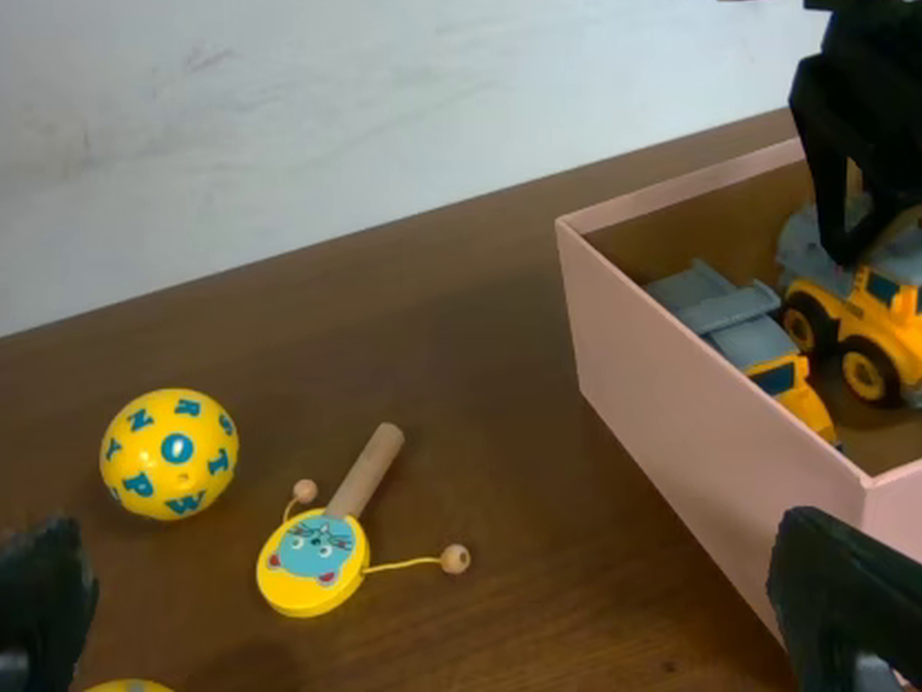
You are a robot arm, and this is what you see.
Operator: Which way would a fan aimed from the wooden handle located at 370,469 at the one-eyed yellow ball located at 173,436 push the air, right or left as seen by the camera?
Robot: Left
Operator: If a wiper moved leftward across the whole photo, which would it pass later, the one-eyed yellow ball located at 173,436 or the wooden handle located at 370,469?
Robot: The one-eyed yellow ball
